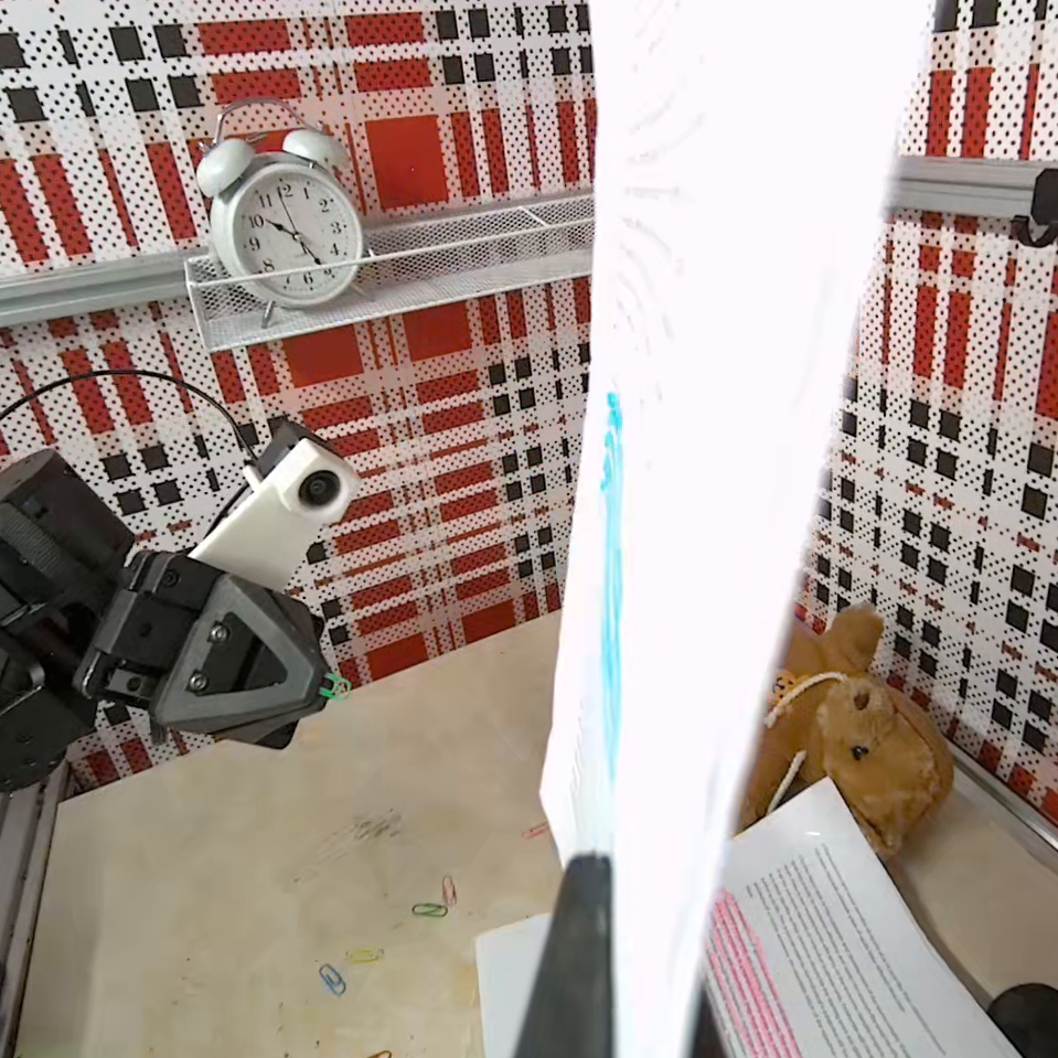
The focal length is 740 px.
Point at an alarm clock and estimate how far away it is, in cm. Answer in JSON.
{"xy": [287, 226], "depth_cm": 60.3}
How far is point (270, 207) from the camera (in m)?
0.593
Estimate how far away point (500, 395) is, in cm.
83.8
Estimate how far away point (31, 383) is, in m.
0.635
